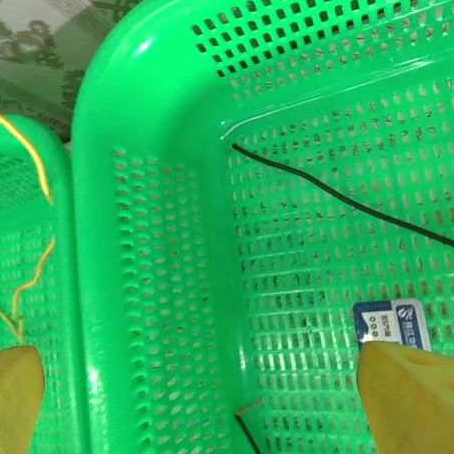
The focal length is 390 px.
1. Give the distance from the end effector fingertips to the small tag near [394, 321]. [mm] Number only.
157
2. Do I correct left or right to get aligned with the green basket near [225, 271]?
right
3. what's the forward distance to the green basket near [225, 271] from the fingertips along the gripper's pointing direction
[mm] Number only.
141
